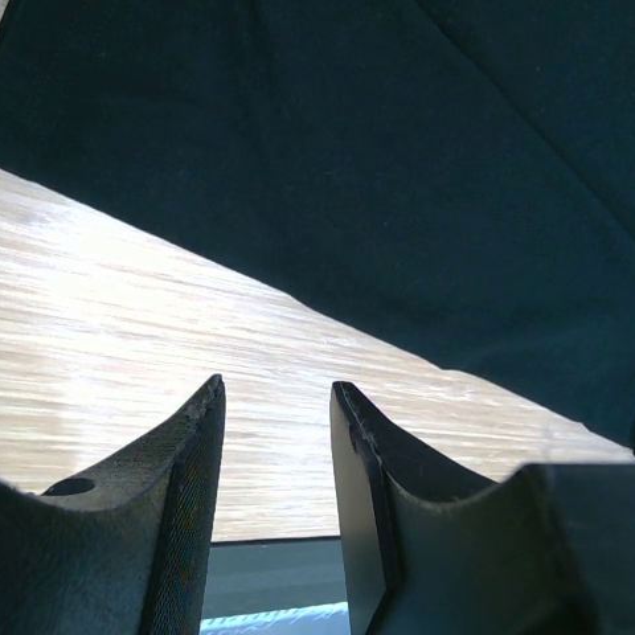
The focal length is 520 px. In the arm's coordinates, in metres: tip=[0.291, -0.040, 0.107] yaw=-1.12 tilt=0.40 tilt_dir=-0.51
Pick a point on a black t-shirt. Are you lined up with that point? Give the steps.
Black t-shirt: at (398, 172)
Where the gripper would land: (209, 235)
Gap right in the picture ≈ 0.086 m
Gap up in the picture ≈ 0.019 m
Picture right, in the arm's axes = (cos(yaw), sin(yaw)) = (cos(-1.12), sin(-1.12)) = (0.436, -0.900)
Picture up, in the arm's axes = (-sin(yaw), cos(yaw)) = (0.900, 0.436)
Move = gap right × picture right + gap up × picture up = 0.086 × (0.436, -0.900) + 0.019 × (0.900, 0.436) = (0.055, -0.069) m
New position = tip + move = (0.291, -0.040) + (0.055, -0.069) = (0.346, -0.109) m
Distance to move = √(0.055² + (-0.069)²) = 0.088 m
Lined up (within 0.02 m)? 0.088 ≥ 0.02, so no
